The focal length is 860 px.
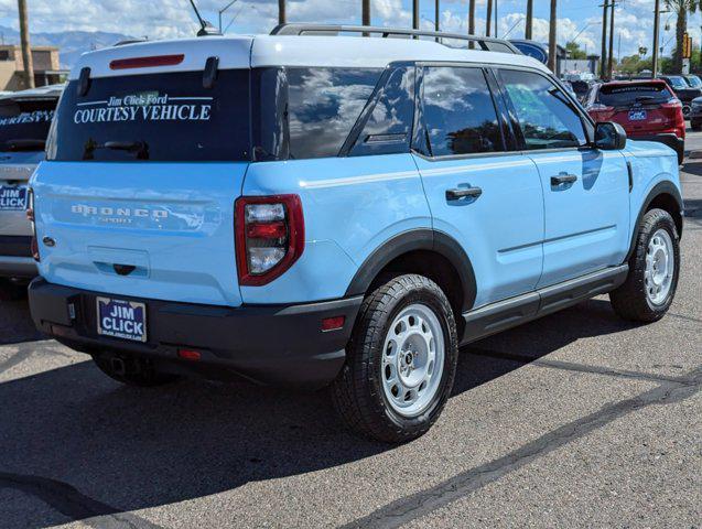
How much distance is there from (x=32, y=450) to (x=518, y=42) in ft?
46.0

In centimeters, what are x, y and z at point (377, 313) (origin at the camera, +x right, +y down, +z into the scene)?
(12, 23, 397)

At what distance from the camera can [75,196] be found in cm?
418

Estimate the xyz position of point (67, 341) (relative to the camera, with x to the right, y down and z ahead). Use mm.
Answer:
(-1432, 387, 4359)

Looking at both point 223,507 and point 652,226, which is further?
point 652,226

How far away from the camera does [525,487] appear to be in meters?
3.74

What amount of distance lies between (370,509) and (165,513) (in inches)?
33.8

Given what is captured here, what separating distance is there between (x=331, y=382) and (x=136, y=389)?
1702mm

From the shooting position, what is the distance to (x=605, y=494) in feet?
12.0

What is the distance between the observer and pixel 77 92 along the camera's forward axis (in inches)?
173

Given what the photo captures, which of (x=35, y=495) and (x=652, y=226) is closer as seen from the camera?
(x=35, y=495)

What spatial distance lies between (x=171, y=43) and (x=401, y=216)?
52.9 inches

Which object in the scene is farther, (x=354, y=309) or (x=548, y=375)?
(x=548, y=375)

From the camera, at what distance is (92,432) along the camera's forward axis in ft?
14.9

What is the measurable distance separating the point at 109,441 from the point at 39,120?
3.47m

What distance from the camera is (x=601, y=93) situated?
676 inches

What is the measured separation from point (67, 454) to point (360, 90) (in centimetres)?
229

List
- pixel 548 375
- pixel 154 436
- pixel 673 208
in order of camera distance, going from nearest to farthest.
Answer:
1. pixel 154 436
2. pixel 548 375
3. pixel 673 208

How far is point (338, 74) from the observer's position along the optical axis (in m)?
4.04

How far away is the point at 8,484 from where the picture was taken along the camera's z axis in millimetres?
3928

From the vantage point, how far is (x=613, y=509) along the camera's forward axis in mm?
3527

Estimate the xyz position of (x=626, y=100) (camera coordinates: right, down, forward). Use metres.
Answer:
(5.36, -3.18, 16.77)

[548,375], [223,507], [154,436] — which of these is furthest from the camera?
[548,375]
